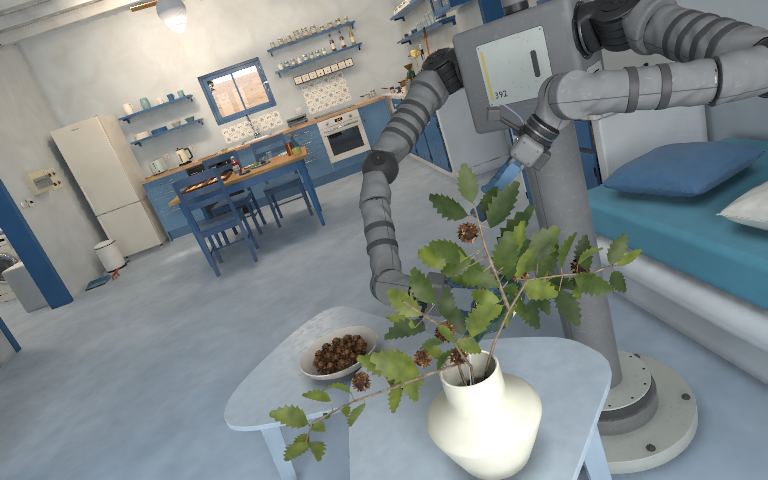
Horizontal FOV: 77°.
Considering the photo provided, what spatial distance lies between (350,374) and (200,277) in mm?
3521

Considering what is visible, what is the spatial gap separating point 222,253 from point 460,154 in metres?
2.752

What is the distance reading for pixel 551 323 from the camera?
2.213 meters

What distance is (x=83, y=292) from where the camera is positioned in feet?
18.754

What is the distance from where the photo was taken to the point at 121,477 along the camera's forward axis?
2.186 meters

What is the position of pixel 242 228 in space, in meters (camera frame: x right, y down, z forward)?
(-1.314, -0.107, 4.515)

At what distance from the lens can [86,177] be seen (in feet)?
20.682

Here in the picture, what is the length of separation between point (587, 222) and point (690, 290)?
19.69 inches

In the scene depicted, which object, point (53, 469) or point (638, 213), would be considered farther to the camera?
point (53, 469)

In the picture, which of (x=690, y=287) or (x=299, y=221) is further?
(x=299, y=221)

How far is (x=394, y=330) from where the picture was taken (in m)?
0.871

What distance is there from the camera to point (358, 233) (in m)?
4.394

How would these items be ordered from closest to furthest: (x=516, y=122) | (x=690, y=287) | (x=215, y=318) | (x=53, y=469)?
(x=516, y=122) → (x=690, y=287) → (x=53, y=469) → (x=215, y=318)

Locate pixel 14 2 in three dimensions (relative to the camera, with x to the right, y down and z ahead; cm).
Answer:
(-369.0, -237.2, 485.6)

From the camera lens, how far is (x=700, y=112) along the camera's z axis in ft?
7.621

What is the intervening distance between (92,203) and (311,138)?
300.1 centimetres

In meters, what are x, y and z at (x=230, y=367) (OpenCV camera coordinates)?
(-0.889, 0.739, 2.818)

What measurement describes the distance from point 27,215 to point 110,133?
1.607m

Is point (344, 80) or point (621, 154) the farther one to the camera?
point (344, 80)

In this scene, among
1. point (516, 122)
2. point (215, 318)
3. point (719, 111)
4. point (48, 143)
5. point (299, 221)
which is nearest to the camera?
point (516, 122)

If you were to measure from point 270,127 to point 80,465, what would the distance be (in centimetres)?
553.2

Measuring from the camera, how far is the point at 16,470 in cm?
253.0

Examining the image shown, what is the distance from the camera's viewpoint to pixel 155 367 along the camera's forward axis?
3148 mm
